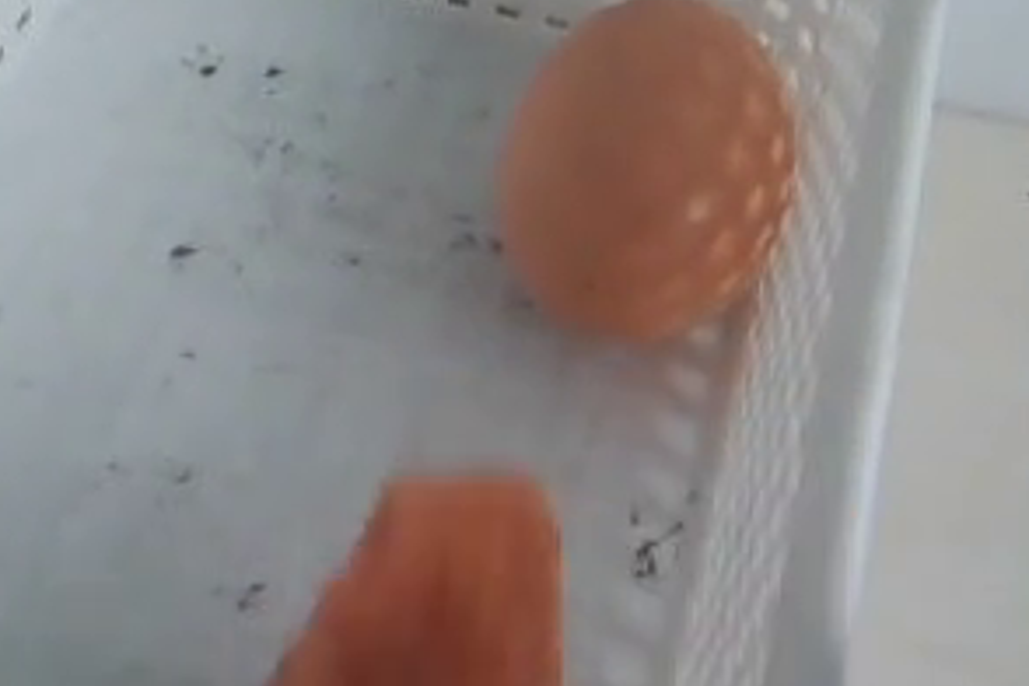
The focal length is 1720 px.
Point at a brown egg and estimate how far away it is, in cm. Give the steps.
Position in the image: (649, 141)
Endpoints: (607, 335), (690, 3)
Apparent size = √((690 - 607)² + (335 - 3)²) = 342 px
Physical size ≈ 5.0 cm
Distance from the camera = focal length × physical size / apparent size = 1720 × 5.0 / 342 = 25.1 cm
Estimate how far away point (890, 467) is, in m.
0.25
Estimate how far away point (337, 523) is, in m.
0.24
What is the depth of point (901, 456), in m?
0.25
